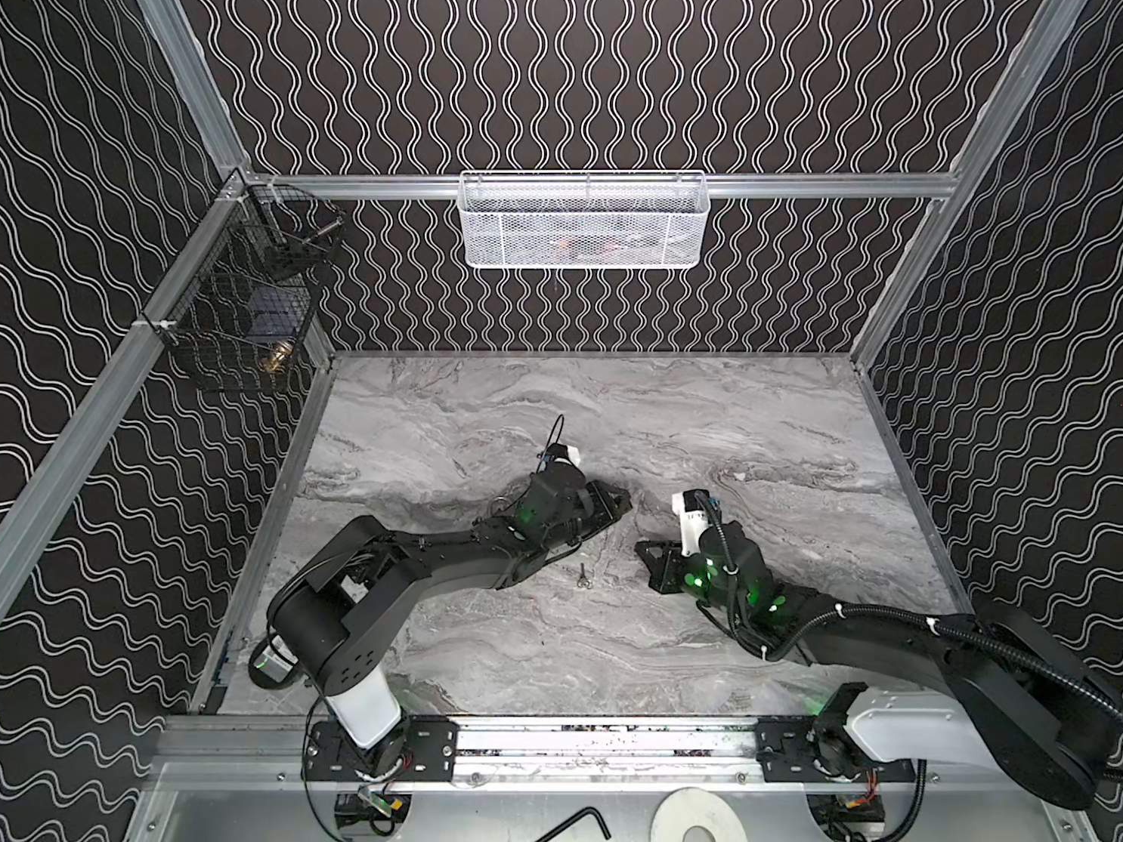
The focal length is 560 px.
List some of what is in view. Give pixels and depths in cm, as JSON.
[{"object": "black allen key", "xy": [592, 810], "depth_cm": 71.4}, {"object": "white tape roll", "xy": [687, 807], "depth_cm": 71.4}]
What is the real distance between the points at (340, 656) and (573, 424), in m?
0.712
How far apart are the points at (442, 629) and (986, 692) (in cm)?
68.2
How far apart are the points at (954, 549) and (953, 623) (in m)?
0.593
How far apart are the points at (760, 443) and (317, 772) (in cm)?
88.7
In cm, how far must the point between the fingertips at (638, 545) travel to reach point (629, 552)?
8.4
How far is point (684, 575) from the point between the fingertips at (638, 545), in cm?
11.8
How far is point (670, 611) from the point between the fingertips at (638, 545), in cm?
12.2
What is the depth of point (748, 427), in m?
1.116
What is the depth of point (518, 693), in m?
0.811
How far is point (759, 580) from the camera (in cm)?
67.2
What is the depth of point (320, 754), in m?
0.750
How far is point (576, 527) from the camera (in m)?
0.774
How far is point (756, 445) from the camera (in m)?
1.085
